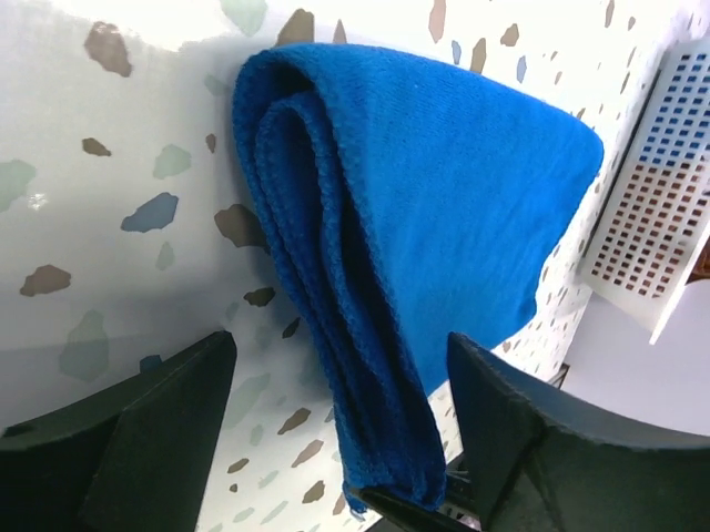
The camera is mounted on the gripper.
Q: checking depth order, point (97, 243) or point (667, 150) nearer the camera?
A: point (97, 243)
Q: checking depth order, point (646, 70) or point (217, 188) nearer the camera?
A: point (217, 188)
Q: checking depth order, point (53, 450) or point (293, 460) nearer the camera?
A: point (53, 450)
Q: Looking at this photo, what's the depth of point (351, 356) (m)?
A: 0.134
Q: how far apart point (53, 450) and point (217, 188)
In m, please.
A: 0.083
